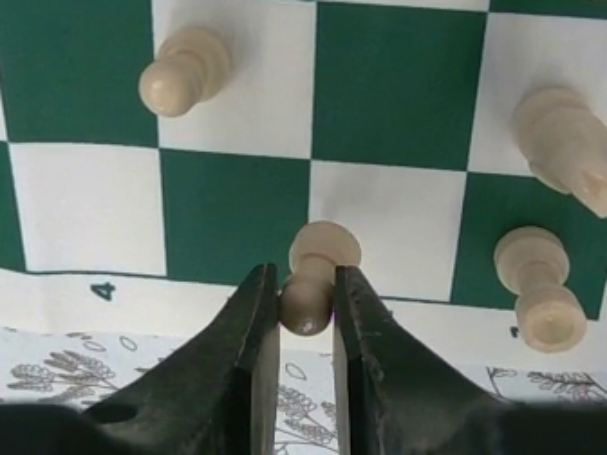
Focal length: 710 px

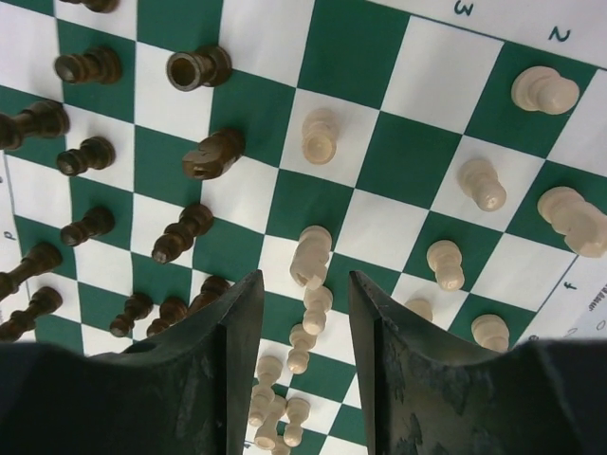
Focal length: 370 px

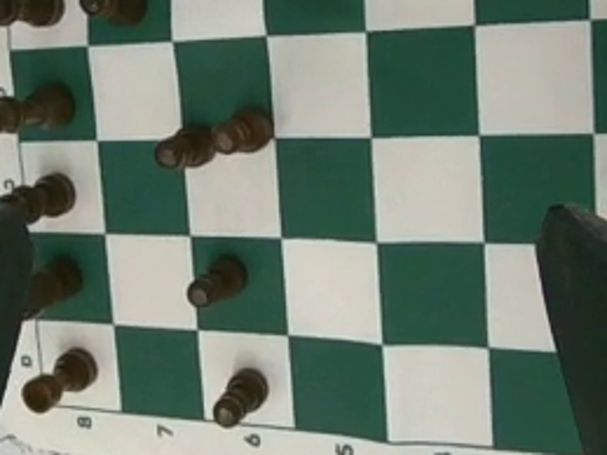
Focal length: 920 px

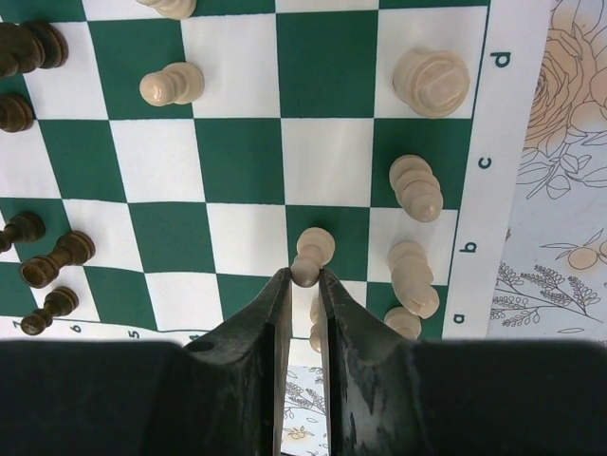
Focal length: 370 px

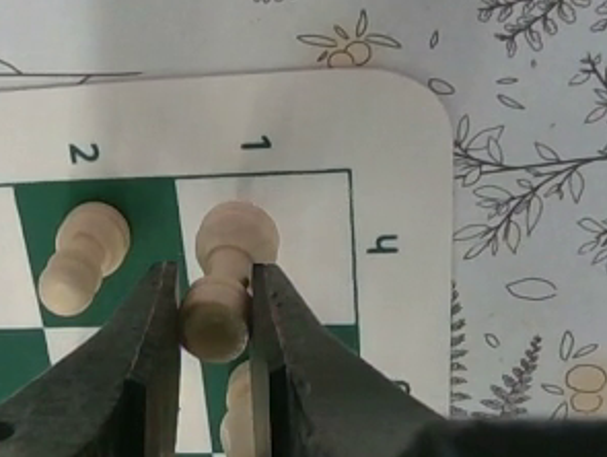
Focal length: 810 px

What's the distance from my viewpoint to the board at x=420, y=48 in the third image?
Estimated at 31.0 cm.

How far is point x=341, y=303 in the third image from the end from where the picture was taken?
Approximately 34.1 cm.

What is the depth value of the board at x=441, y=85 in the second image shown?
It's 15.1 cm away.

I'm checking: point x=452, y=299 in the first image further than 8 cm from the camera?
Yes

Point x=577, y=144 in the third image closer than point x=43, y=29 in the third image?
Yes

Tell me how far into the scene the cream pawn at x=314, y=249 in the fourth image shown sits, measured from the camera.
Roughly 15.7 cm.

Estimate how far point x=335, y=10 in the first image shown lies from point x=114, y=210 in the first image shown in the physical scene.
Just about 7.5 cm.

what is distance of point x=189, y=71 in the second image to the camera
It's roughly 13.5 cm from the lens.

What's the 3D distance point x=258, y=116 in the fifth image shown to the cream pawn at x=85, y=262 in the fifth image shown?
Looks like 4.6 cm.

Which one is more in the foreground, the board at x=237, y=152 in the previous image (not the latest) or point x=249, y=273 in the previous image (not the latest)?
the board at x=237, y=152 in the previous image (not the latest)

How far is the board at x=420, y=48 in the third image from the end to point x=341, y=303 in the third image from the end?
Straight line: 9.7 cm.

